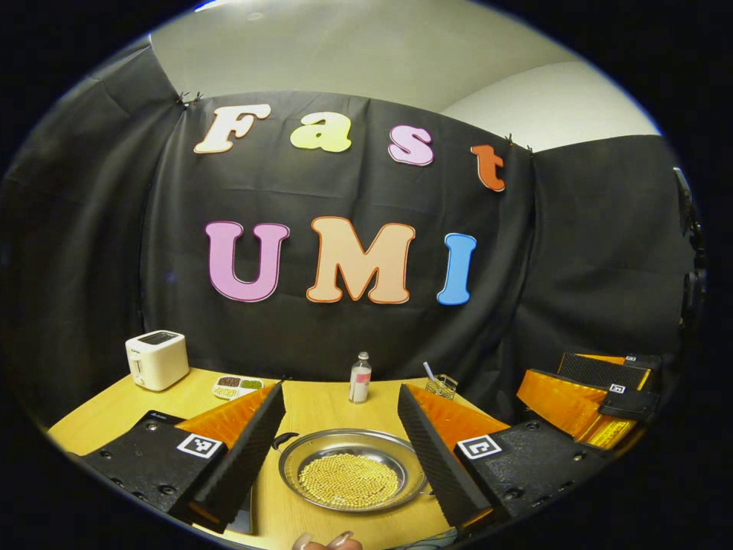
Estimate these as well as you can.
distance from the surface at (470, 219) to the surface at (252, 430) is roughly 37.7 inches
Comparing how far the surface at (252, 430) and the surface at (505, 394) are from the camera, the nearer is the surface at (252, 430).
As the crow flies, the surface at (320, 404) to the surface at (371, 241) is 23.6 inches.
Seen from the camera, the surface at (371, 241) lies at a depth of 31.4 inches.
